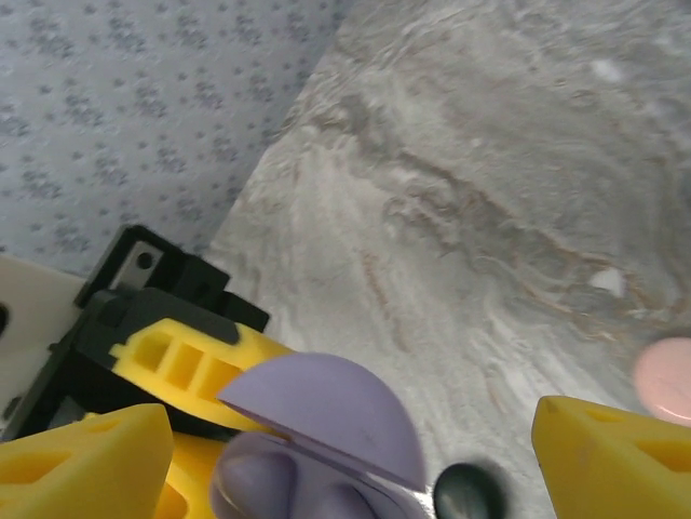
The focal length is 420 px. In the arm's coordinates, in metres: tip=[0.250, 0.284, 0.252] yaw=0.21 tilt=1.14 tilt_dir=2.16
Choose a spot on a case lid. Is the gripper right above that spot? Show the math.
Case lid: pixel (324, 416)
Going straight down, the gripper lands at: (352, 419)
Offset right in the image ≈ 0.010 m, after correcting for the viewing angle (in raw pixels, the point is left of the landing spot)
Offset up in the image ≈ -0.004 m
Image right, in the arm's axes = (cos(yaw), sin(yaw)) = (cos(0.21), sin(0.21)) = (0.978, 0.208)
Image up, in the arm's axes = (-sin(yaw), cos(yaw)) = (-0.208, 0.978)
Move = offset right · image right + offset up · image up = 0.010 · (0.978, 0.208) + (-0.004) · (-0.208, 0.978) = (0.011, -0.002) m
Target = tip + move = (0.250, 0.284) + (0.011, -0.002) = (0.261, 0.282) m
Length of the move = √(0.011² + (-0.002)²) = 0.011 m
Lined up (within 0.02 m)? 0.011 < 0.02, so yes
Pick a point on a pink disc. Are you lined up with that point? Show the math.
Pink disc: pixel (664, 378)
Going straight down, the gripper lands at: (352, 419)
Offset right in the image ≈ 0.051 m
Offset up in the image ≈ 0.043 m
Image right, in the arm's axes = (cos(yaw), sin(yaw)) = (cos(0.21), sin(0.21)) = (0.978, 0.208)
Image up, in the arm's axes = (-sin(yaw), cos(yaw)) = (-0.208, 0.978)
Move = offset right · image right + offset up · image up = 0.051 · (0.978, 0.208) + 0.043 · (-0.208, 0.978) = (0.041, 0.053) m
Target = tip + move = (0.250, 0.284) + (0.041, 0.053) = (0.291, 0.337) m
Length of the move = √(0.041² + 0.053²) = 0.067 m
Lined up (within 0.02 m)? 0.067 ≥ 0.02, so no
